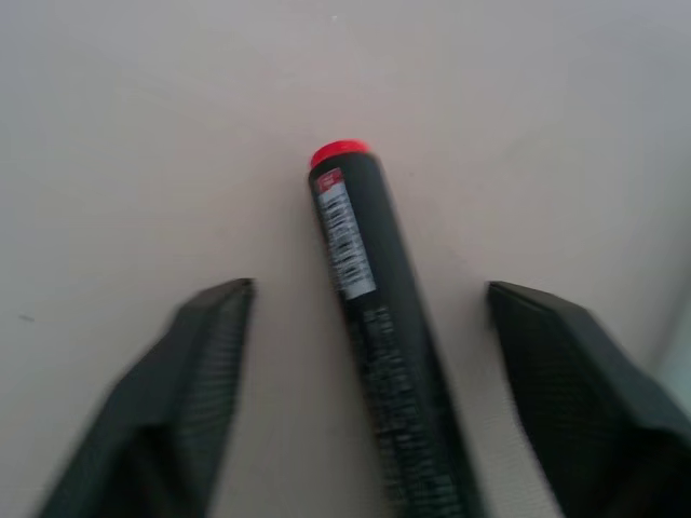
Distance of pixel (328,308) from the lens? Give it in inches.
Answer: Its depth is about 4.0 inches.
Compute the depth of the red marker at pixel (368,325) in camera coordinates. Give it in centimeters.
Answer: It's about 8.4 centimeters away.
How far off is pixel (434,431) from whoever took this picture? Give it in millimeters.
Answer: 77 millimeters.
